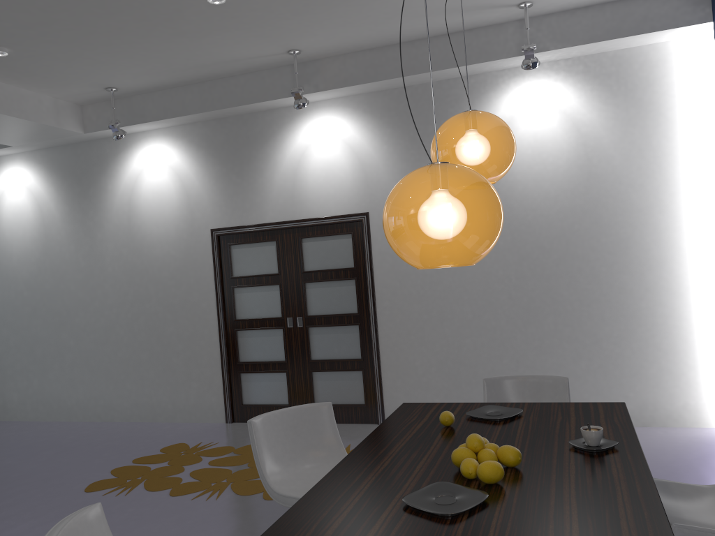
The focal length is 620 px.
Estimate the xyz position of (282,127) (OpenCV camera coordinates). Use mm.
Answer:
(-757, -1419, 6245)

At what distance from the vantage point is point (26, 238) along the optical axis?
736 cm

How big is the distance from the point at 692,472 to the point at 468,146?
307cm

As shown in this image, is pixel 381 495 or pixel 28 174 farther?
pixel 28 174

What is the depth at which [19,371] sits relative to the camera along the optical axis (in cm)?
745

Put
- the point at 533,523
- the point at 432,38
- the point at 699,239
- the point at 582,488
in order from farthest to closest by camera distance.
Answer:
1. the point at 432,38
2. the point at 699,239
3. the point at 582,488
4. the point at 533,523

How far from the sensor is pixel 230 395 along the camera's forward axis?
6.52m

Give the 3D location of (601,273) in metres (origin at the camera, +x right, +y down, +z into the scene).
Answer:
(2.10, 0.05, 5.32)

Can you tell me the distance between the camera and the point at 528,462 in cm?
227

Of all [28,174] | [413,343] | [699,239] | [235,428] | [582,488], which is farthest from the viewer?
[28,174]

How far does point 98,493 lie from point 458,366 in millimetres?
3173

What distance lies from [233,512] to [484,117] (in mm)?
3018

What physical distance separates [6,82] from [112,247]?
2.00 meters

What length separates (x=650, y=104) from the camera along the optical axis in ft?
16.9

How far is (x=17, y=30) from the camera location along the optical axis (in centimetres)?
461

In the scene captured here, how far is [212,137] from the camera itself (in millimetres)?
6506

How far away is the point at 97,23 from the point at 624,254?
15.0 feet

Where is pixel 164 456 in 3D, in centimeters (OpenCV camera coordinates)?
(-171, 167, 549)

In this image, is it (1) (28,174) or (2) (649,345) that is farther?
(1) (28,174)

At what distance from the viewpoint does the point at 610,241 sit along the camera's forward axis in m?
5.29

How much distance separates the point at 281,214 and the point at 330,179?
0.63 meters

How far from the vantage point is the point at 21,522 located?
418 cm
